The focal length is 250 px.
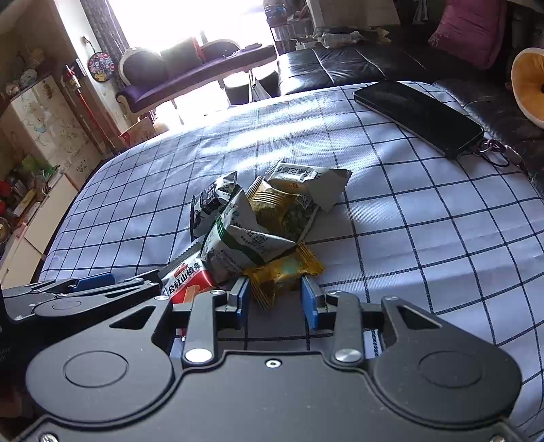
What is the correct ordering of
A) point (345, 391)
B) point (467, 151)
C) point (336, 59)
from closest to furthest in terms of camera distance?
point (345, 391)
point (467, 151)
point (336, 59)

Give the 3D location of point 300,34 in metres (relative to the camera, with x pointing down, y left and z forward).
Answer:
(-1.686, -0.229, 1.822)

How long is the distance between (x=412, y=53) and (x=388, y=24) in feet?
2.41

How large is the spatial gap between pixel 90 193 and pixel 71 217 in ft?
0.18

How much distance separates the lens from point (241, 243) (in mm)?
168

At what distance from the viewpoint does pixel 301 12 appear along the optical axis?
1677 millimetres

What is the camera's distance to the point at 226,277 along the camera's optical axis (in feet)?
0.58

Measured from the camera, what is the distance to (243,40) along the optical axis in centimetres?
229.7

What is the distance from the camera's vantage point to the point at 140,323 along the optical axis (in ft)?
0.24

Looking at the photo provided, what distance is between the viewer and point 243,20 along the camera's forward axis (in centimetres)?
211.4

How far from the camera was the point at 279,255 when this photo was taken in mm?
173

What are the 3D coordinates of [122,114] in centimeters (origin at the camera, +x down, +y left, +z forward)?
(-111.6, 158.6, 211.9)

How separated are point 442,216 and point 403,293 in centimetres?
7.5

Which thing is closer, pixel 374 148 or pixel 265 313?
pixel 265 313

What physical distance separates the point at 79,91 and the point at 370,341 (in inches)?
107.95

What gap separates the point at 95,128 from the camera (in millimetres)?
2018

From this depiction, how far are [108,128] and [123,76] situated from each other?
62.4cm

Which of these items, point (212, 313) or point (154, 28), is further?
point (154, 28)

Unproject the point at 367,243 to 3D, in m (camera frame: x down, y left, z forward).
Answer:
(0.016, -0.068, 0.176)

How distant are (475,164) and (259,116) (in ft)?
0.90

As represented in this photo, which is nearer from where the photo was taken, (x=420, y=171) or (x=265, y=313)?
(x=265, y=313)

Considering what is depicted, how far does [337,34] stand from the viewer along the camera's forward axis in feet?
4.33

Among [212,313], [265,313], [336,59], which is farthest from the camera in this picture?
[336,59]
